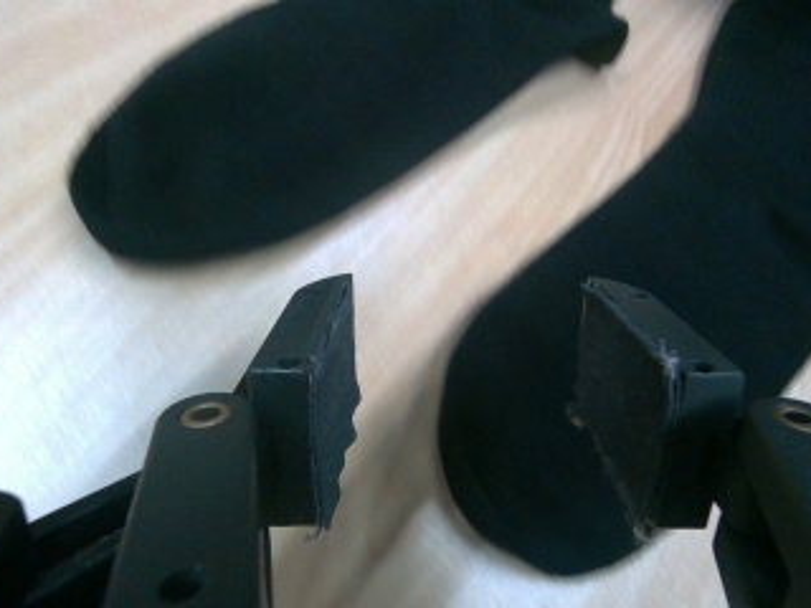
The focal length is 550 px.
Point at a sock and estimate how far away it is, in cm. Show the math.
Location: (741, 229)
Opposite edges: (595, 211), (792, 375)
Size in the image = √((792 − 595)² + (375 − 211)²) = 256 px
True size ≈ 7.7 cm
Depth = focal length × true size / size in the image = 550 × 7.7 / 256 = 16.5 cm
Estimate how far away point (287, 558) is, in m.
0.12
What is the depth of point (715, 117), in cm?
20.2
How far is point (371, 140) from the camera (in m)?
0.17
